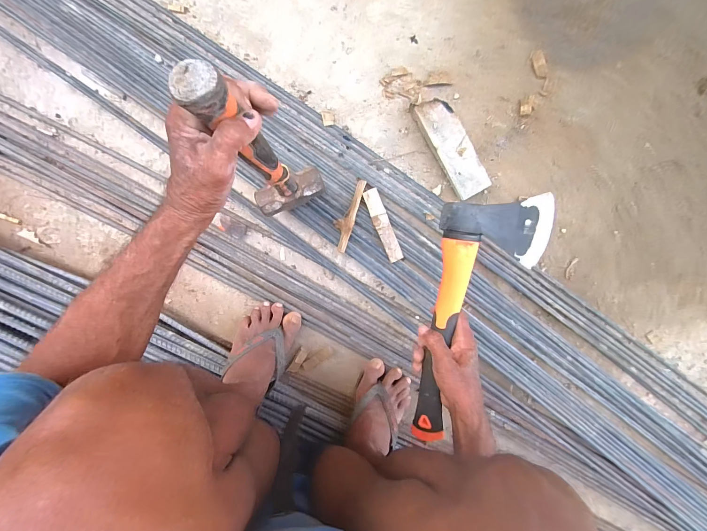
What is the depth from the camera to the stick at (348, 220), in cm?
55.9
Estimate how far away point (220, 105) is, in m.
0.368
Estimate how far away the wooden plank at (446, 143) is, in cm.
55.4
